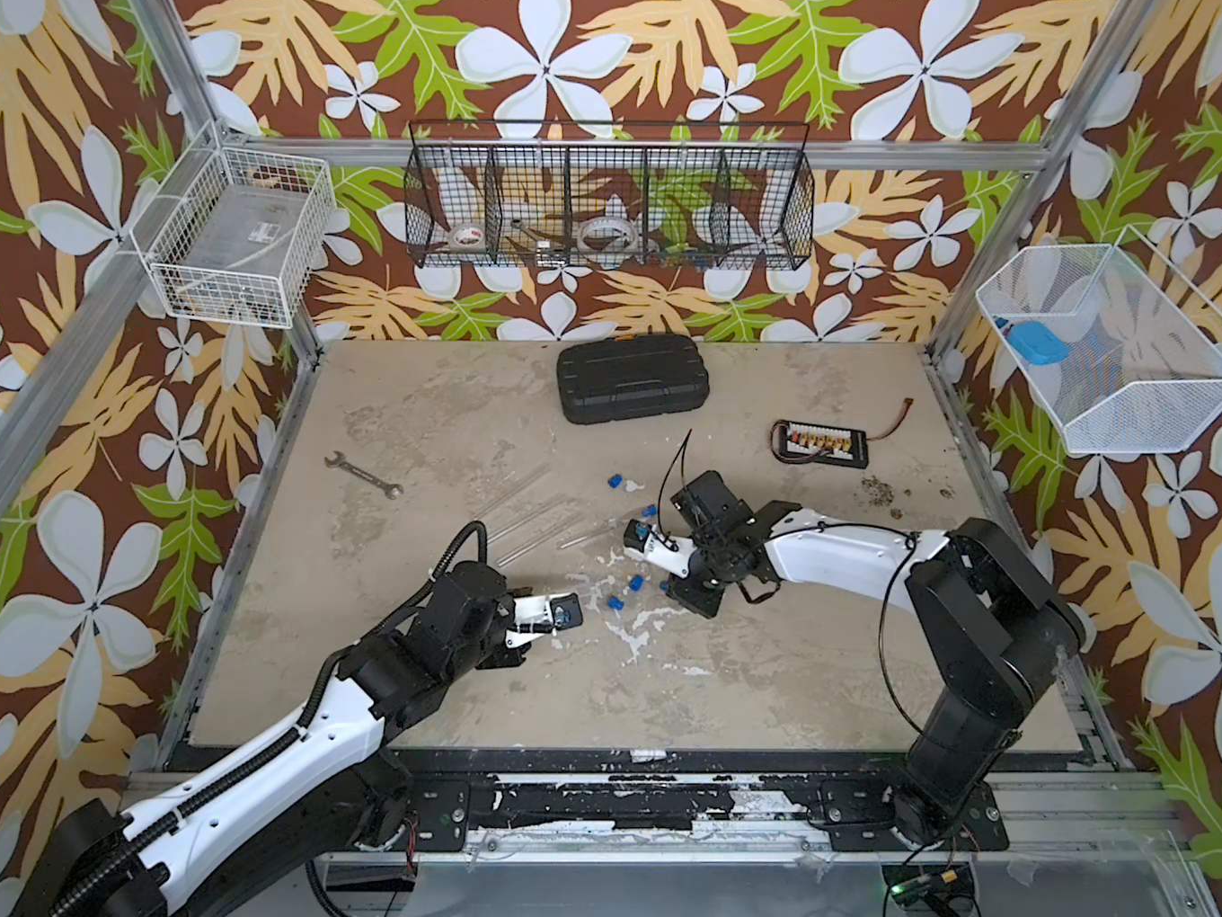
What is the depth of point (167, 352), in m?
0.858
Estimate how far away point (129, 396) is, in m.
0.782
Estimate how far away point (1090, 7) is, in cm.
82.3
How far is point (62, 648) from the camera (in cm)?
67.7
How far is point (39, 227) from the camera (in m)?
0.648
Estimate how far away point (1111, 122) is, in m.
0.865
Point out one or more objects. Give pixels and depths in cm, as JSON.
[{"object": "small steel wrench", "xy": [338, 459], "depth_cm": 107.6}, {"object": "black plastic case", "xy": [621, 377], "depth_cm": 110.2}, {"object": "white mesh basket", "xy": [1128, 360], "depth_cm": 82.6}, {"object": "black wire basket", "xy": [526, 195], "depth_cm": 101.8}, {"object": "blue object in basket", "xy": [1039, 344], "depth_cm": 87.2}, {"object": "battery charging board with wires", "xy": [793, 440], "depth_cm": 107.9}]
